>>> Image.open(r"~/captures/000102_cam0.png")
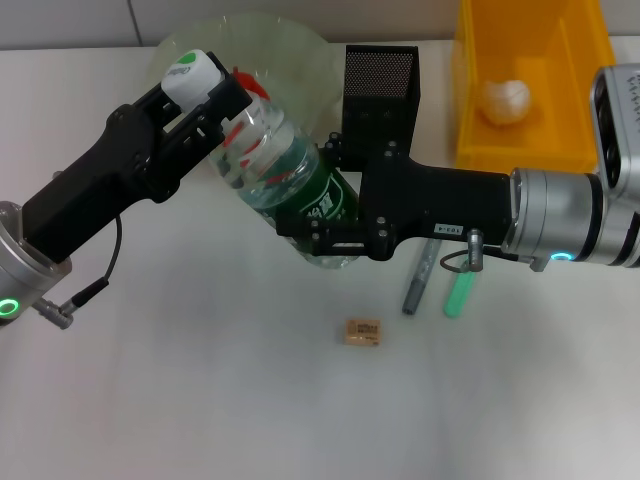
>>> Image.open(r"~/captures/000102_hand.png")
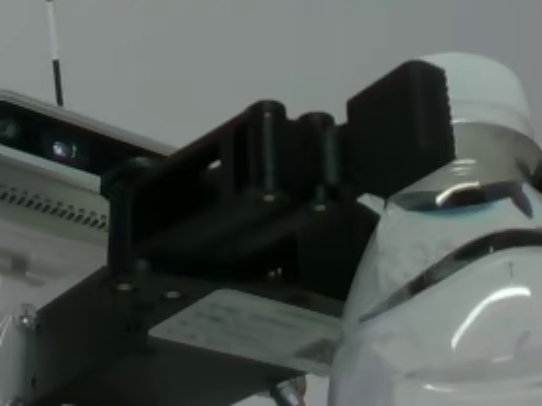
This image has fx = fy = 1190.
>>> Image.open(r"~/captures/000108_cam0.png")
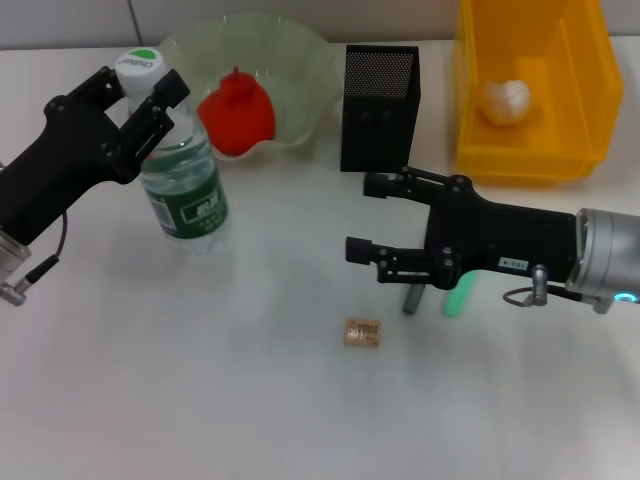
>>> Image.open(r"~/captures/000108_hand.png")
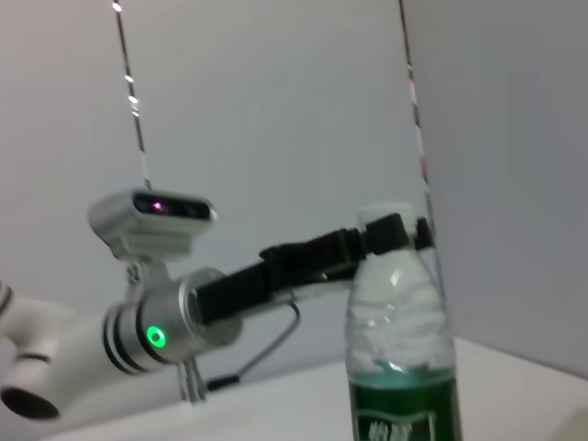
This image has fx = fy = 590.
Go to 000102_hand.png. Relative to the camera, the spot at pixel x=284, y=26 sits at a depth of 77.0 cm.
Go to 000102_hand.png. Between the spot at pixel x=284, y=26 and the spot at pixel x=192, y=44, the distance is 6.2 cm.
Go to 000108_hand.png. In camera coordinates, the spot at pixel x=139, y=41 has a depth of 77.0 cm.
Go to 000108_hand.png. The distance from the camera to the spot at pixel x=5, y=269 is 73.3 cm.
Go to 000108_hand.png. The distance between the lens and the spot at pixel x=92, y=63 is 75.5 cm.
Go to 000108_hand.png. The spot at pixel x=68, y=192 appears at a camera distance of 75.0 cm.
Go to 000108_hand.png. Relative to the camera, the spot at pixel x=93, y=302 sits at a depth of 76.2 cm.
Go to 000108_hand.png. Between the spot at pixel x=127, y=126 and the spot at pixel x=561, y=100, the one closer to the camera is the spot at pixel x=561, y=100.
